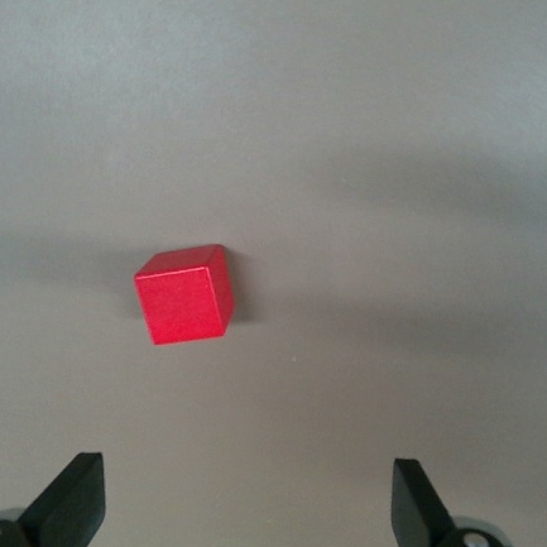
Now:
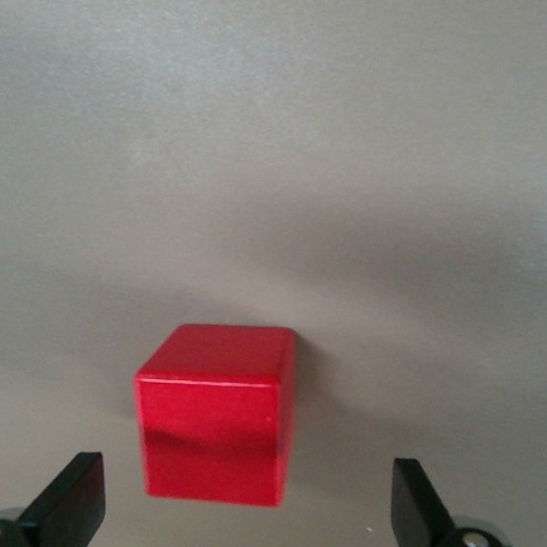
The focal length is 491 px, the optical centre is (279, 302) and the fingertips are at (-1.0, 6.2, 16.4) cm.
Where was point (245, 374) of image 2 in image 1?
[194, 265]
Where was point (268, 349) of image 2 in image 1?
[206, 253]
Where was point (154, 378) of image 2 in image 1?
[144, 276]
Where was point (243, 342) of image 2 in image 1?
[192, 254]
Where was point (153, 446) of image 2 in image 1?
[149, 314]
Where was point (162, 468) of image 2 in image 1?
[156, 324]
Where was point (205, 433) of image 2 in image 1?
[177, 299]
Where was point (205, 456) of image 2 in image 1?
[178, 312]
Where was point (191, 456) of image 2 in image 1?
[171, 314]
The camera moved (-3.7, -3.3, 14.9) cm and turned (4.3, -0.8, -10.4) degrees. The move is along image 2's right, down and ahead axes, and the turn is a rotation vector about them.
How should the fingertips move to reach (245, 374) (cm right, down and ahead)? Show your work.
Match in image 1: (194, 265)
Lens distortion: small
Corrected for the turn = (194, 265) rotated by (-4.3, 0.8, 10.4) degrees = (206, 288)
Parallax in y = 288 - 374 = -86 px
Pixels from centre = 288 - 302 = -14 px
Depth = (focal length · move down - pixels from centre · move ahead) / parallax = (491 · (-3.3) - (-14) · 14.9) / (-86) = (-1620.3 - (-208.6)) / (-86) = -1411.7 / (-86) = 16.4 cm
Right of the camera = (x - centre x) · depth / focal length = (245 - 279) · 16.4 / 491 = -1.1 cm
Down from the camera = (y - centre y) · depth / focal length = (374 - 302) · 16.4 / 491 = 2.4 cm
From the fingertips = (right, down, depth) - fingertips = (-1.1, 2.4, 16.4) - (-1.0, 6.2, 16.4) = (-0.1, -3.8, 0.0) cm
Would the fingertips close on that exact spot? no
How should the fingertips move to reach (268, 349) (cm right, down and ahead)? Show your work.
Match in image 1: (206, 253)
Lens distortion: small
Corrected for the turn = (206, 253) rotated by (-4.3, 0.8, 10.4) degrees = (220, 278)
Parallax in y = 278 - 349 = -71 px
Pixels from centre = 278 - 302 = -24 px
Depth = (focal length · move down - pixels from centre · move ahead) / parallax = (491 · (-3.3) - (-24) · 14.9) / (-71) = (-1620.3 - (-357.6)) / (-71) = -1262.7 / (-71) = 17.8 cm
Right of the camera = (x - centre x) · depth / focal length = (268 - 279) · 17.8 / 491 = -0.4 cm
Down from the camera = (y - centre y) · depth / focal length = (349 - 302) · 17.8 / 491 = 1.7 cm
From the fingertips = (right, down, depth) - fingertips = (-0.4, 1.7, 17.8) - (-1.0, 6.2, 16.4) = (0.6, -4.5, 1.4) cm
Would the fingertips close on that exact spot? no
